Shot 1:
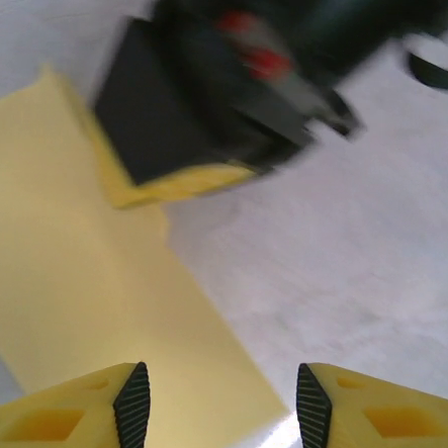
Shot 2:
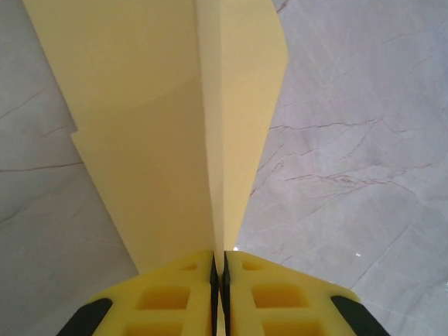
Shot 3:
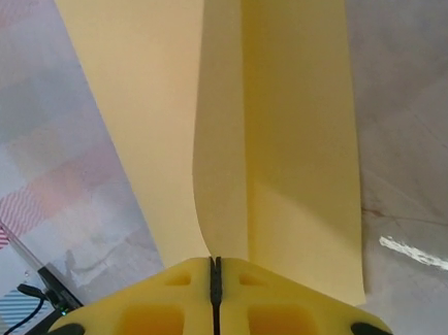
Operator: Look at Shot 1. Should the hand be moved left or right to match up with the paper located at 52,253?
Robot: left
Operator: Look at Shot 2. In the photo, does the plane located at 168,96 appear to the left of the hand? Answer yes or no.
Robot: Yes.
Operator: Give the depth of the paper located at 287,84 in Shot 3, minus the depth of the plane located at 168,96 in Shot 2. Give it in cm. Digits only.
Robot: -2.6
